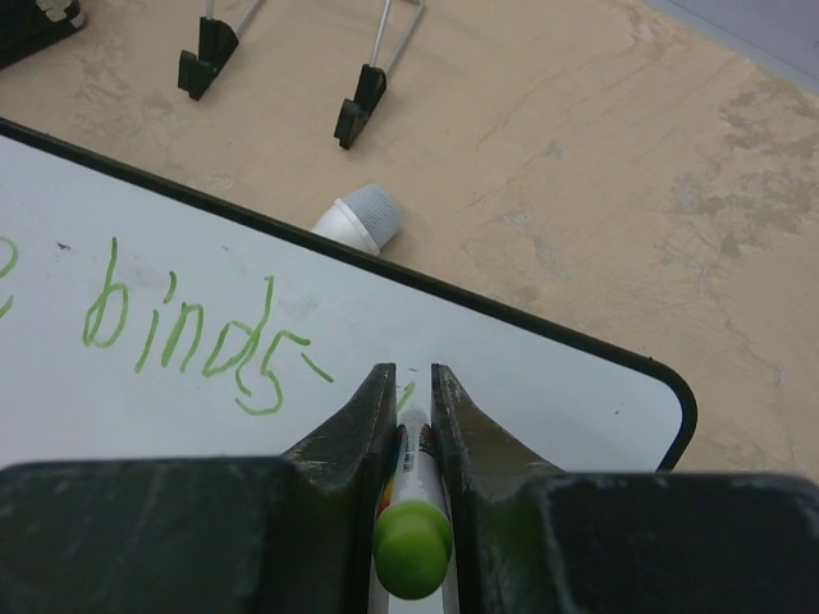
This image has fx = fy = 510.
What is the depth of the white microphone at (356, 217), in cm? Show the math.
Actual size ≈ 4.7 cm
Edge pixels: (335, 200), (386, 242)
Apparent size = sqrt((386 - 335)^2 + (242 - 200)^2) = 66 px
Distance = focal length * actual size / apparent size = 510 * 4.7 / 66 = 36.3 cm
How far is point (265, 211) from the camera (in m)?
0.406
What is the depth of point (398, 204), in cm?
40.3
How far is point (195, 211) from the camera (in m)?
0.203
